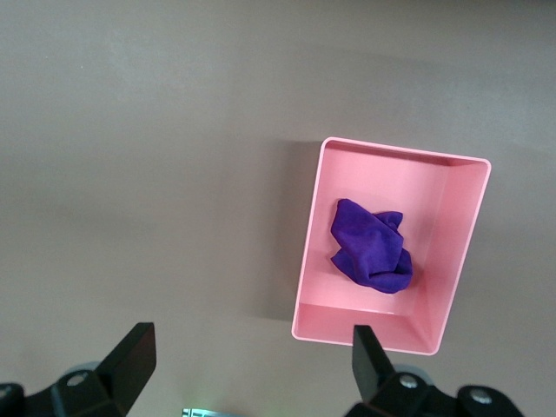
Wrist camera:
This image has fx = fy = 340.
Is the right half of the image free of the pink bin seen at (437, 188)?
no
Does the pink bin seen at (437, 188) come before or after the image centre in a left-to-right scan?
after
